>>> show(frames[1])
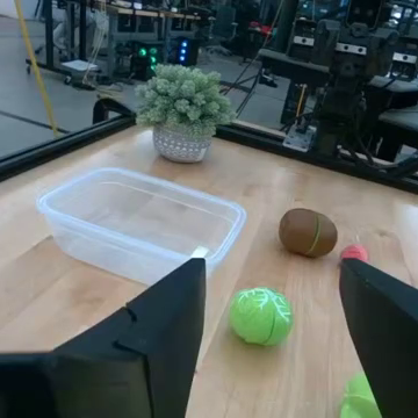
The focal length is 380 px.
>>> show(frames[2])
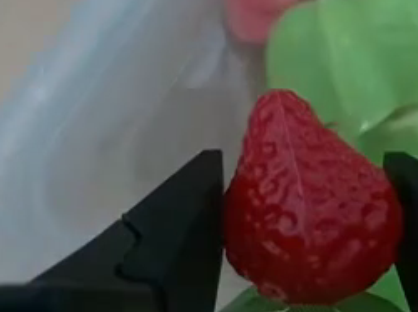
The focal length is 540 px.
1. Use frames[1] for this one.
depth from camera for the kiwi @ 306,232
41.3 centimeters
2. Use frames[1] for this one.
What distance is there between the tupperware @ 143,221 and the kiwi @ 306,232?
18.2 centimeters
